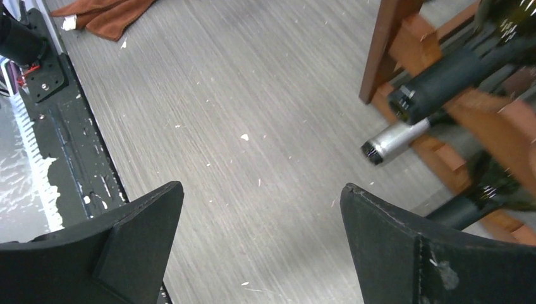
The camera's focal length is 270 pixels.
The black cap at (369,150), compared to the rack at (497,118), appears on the left side in the image.
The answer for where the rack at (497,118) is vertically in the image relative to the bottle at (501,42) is down.
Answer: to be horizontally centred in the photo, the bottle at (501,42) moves left.
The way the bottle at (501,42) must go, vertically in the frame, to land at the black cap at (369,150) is down.
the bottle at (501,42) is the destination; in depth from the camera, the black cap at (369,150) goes closer
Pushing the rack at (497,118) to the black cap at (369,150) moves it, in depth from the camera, farther
